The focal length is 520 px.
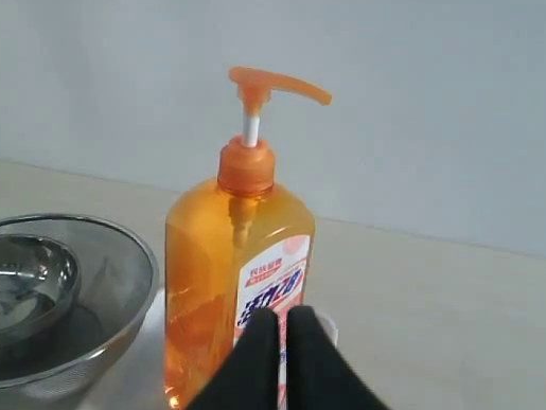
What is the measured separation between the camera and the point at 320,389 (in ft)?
0.266

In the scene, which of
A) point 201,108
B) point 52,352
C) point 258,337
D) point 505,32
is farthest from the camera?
point 201,108

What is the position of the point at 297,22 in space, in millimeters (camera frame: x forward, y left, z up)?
(604, -28, 210)

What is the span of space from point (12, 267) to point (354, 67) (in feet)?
1.394

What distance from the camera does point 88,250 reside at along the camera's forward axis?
21.91 inches

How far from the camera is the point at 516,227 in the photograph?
67.1 cm

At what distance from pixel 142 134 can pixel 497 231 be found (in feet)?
1.636

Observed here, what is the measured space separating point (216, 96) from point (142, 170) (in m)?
0.175

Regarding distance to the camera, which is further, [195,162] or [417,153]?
[195,162]

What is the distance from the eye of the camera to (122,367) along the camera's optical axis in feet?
1.584

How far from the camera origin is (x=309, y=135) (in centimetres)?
67.5

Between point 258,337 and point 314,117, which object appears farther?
point 314,117

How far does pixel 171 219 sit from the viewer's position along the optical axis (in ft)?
1.100

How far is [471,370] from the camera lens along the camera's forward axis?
1.671 feet

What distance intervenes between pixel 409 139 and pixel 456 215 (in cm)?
12.6

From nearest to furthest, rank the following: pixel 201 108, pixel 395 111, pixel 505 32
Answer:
pixel 505 32 < pixel 395 111 < pixel 201 108

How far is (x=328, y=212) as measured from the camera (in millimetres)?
731

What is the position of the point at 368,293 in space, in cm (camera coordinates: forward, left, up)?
(60.1, -11.0, -10.3)

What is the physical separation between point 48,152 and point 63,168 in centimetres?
3.2

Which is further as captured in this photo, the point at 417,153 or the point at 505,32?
the point at 417,153

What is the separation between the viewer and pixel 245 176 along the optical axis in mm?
320

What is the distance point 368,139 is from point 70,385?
432 millimetres

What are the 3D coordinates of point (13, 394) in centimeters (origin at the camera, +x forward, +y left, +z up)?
(37.9, 18.3, -13.4)
